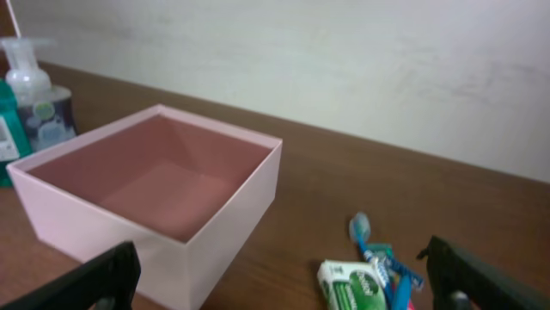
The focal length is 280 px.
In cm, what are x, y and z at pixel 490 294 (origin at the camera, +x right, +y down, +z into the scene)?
(5.3, 3.4, 6.7)

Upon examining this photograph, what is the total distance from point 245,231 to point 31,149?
1.029ft

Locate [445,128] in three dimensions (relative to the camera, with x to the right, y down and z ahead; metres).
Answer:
(0.339, -0.049, 0.543)

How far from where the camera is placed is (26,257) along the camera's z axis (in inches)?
10.60

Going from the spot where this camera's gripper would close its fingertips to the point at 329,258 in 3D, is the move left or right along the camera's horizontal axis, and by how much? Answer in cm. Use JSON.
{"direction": "right", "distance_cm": 6.3}

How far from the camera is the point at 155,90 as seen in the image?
0.724m

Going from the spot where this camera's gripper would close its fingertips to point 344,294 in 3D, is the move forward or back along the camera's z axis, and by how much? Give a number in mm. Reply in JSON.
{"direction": "forward", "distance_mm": 140}

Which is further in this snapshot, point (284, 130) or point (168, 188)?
point (284, 130)

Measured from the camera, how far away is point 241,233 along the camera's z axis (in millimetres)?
296

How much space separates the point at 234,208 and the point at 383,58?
1.417ft

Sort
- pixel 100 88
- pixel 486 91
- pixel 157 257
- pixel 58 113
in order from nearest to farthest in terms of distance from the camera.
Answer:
pixel 157 257 < pixel 58 113 < pixel 486 91 < pixel 100 88

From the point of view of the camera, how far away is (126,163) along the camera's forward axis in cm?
36.9

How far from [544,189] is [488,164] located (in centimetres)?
9.0

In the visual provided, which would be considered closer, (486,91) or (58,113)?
(58,113)

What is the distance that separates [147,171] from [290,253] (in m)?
0.242

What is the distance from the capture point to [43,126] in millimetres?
370

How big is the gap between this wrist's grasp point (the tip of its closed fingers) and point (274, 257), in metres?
0.221

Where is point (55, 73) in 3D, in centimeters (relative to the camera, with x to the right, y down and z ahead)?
(-59.7, -22.1, 75.9)

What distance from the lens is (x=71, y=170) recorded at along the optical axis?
30.0 cm

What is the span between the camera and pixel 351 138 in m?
0.600

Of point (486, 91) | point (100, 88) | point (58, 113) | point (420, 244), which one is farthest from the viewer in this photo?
point (100, 88)

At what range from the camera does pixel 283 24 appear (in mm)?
559

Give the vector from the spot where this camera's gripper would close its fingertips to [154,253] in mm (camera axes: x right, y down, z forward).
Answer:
(-88, 39, 112)

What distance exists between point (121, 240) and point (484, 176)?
0.595m

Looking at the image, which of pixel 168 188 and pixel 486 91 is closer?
pixel 168 188

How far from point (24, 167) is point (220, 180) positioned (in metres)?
0.220

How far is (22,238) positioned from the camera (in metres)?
0.287
